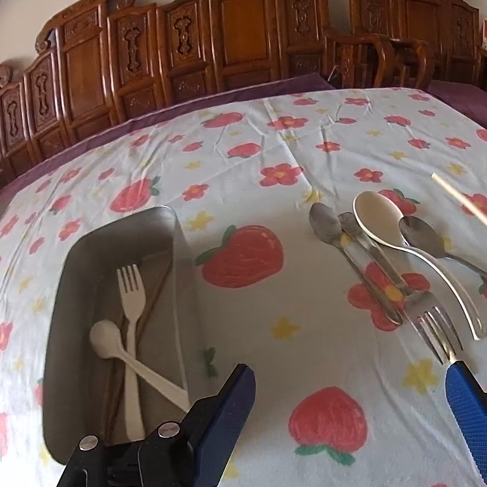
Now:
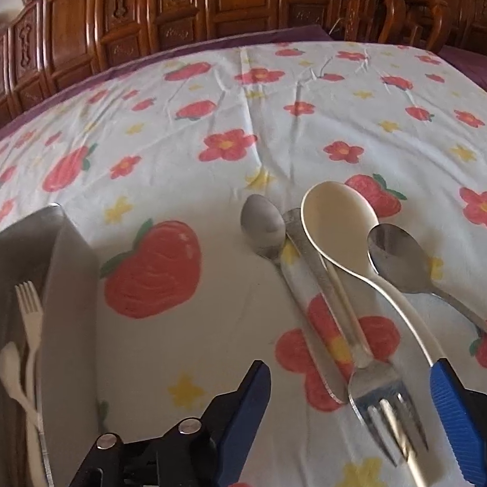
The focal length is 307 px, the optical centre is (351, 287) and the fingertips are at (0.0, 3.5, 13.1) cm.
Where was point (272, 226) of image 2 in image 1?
[335, 221]
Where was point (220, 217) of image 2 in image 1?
[290, 221]
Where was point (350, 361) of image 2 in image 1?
[400, 299]
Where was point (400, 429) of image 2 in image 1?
[442, 336]
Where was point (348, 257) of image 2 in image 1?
[388, 237]
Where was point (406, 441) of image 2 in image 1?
[448, 345]
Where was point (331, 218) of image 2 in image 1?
[373, 214]
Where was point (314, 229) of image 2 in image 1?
[363, 221]
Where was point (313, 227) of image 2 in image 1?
[362, 219]
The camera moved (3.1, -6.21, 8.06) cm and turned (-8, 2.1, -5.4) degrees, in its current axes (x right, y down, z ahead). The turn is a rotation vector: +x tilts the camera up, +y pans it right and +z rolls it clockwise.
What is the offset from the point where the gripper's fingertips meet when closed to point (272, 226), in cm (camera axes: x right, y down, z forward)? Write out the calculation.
In image 1: (335, 221)
Lens distortion: small
Without the rotation = (335, 221) rotated by (8, -2.1, 5.4) degrees = (331, 172)
Disparity in x = 331 - 272 = 59 px
Pixels from centre = 331 - 351 = -20 px
Depth = (focal length × move right - pixels from centre × move ahead) / disparity = (307 × 3.1 - (-20) × 8.06) / 59 = (951.7 - (-161.2)) / 59 = 1112.9 / 59 = 18.9 cm
Right of the camera ≈ -5.0 cm
Down from the camera ≈ -3.9 cm
From the fingertips = (right, down, depth) - fingertips = (-5.0, -3.9, 18.9) - (0.0, 3.5, 13.1) = (-5.0, -7.4, 5.8) cm
Between the fingers? no
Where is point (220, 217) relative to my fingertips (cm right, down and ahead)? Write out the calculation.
In image 1: (290, 221)
Lens distortion: too large to triangulate
Depth ≈ 20.3 cm
Right of the camera ≈ -9.4 cm
Down from the camera ≈ -5.0 cm
From the fingertips = (right, down, depth) - fingertips = (-9.4, -5.0, 20.3) - (0.0, 3.5, 13.1) = (-9.4, -8.5, 7.2) cm
Between the fingers? no
